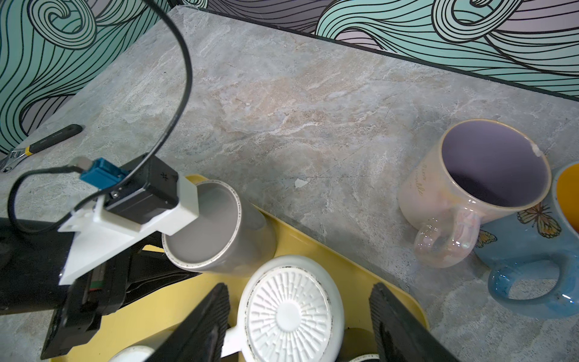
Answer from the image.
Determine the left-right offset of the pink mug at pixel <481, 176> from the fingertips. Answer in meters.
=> right 0.217
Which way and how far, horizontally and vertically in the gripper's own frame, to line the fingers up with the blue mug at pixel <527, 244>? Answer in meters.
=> right 0.210 and down 0.045
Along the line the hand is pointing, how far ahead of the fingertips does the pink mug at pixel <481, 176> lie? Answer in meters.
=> 0.150
